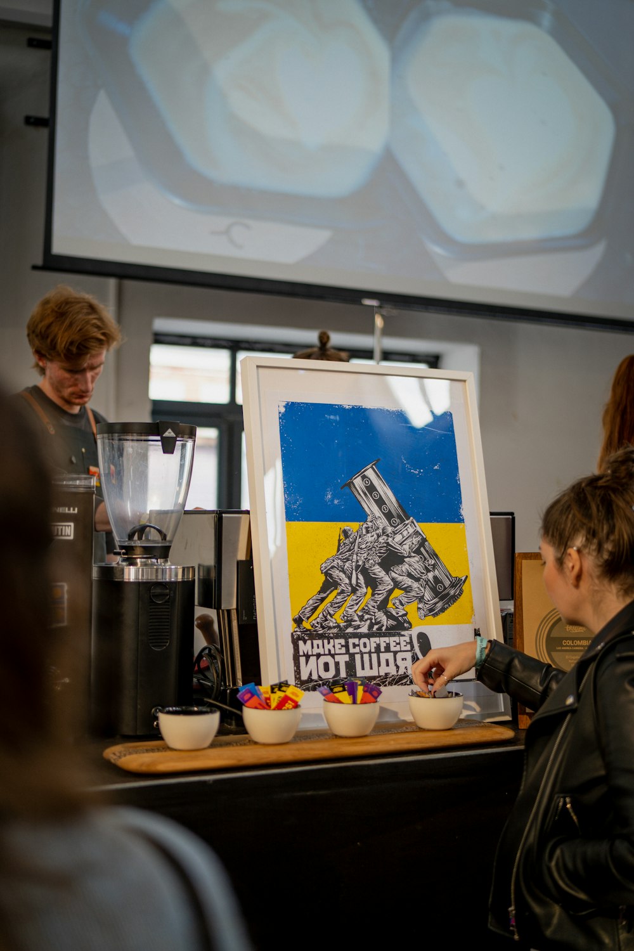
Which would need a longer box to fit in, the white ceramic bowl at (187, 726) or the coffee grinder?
coffee grinder
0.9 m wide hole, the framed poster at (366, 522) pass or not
Yes.
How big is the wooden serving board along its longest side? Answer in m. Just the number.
0.7
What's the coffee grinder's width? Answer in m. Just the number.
0.2
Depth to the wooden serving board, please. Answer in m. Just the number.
2.4
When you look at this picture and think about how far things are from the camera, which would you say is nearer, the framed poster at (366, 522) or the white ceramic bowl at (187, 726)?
white ceramic bowl
